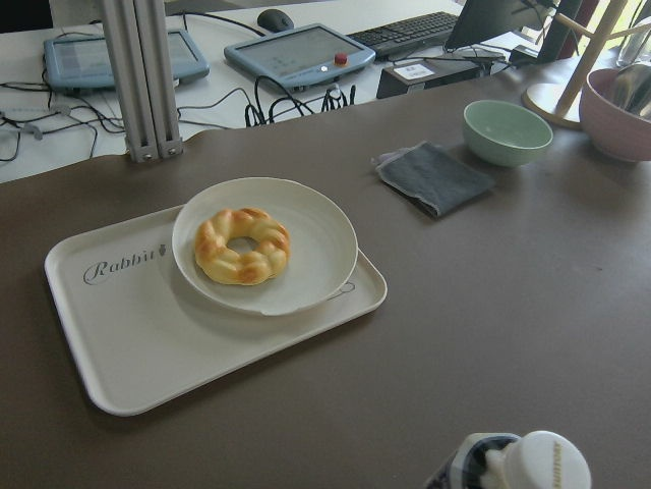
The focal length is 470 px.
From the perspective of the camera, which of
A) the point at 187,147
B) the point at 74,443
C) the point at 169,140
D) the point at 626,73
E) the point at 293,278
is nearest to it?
the point at 74,443

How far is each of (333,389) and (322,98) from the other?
752 mm

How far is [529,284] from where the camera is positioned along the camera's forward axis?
58.0 cm

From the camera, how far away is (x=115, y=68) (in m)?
0.55

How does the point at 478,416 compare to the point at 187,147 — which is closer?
the point at 478,416

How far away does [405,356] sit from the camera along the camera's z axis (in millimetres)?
484

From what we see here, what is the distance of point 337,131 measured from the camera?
2.654ft

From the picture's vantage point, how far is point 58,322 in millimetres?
469

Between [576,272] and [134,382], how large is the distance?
1.747 feet

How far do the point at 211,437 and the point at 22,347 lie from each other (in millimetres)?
204

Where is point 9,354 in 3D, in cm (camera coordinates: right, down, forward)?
(-29.5, 9.9, 43.9)

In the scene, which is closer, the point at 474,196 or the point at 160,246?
the point at 160,246

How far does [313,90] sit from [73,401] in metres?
0.84

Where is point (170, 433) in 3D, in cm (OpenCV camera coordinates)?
(-13.2, 15.8, 40.1)

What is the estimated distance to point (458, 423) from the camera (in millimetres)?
435

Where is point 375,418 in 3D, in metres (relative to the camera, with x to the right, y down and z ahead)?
(0.045, 0.155, 0.431)

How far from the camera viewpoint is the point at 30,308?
478 millimetres

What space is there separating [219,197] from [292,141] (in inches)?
8.60

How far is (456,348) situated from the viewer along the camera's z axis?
0.50 m

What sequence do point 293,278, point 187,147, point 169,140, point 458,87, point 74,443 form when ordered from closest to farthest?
1. point 74,443
2. point 293,278
3. point 169,140
4. point 187,147
5. point 458,87

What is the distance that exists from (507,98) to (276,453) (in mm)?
866

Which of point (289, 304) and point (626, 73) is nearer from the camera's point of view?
point (289, 304)

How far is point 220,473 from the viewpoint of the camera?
1.252 ft
